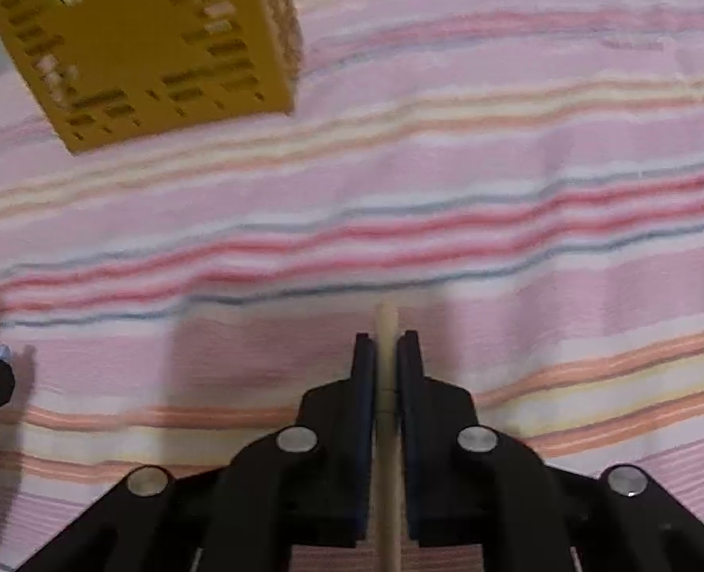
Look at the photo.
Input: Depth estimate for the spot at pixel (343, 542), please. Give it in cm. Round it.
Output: Approximately 7 centimetres.
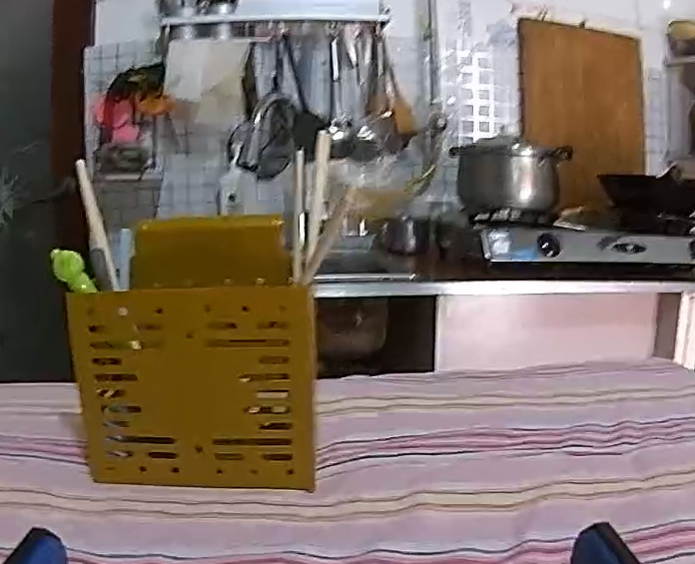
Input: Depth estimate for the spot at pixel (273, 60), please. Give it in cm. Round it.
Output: Approximately 155 centimetres.
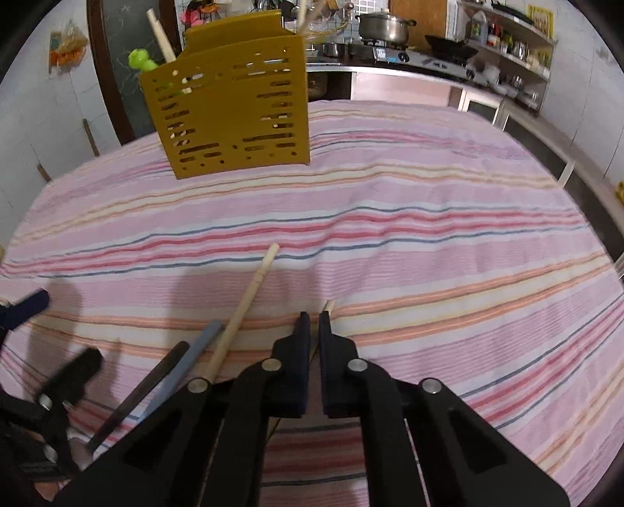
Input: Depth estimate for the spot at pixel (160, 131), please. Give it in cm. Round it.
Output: Approximately 18 centimetres.
